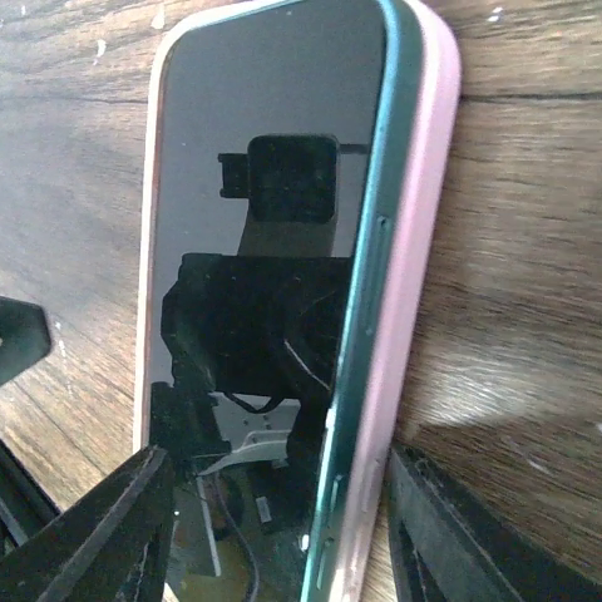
The straight-line distance between the gripper tips and the phone @ <302, 116> is 2.7 in.
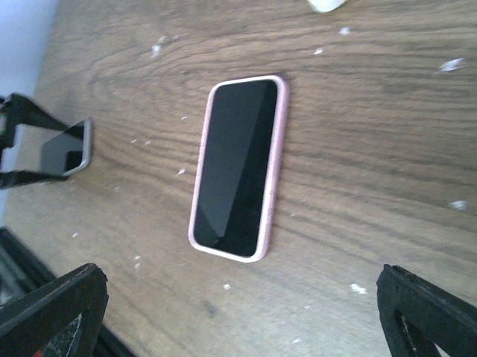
The straight-line distance between the gripper tips and the pink-cased phone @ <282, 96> is 6.6 in.
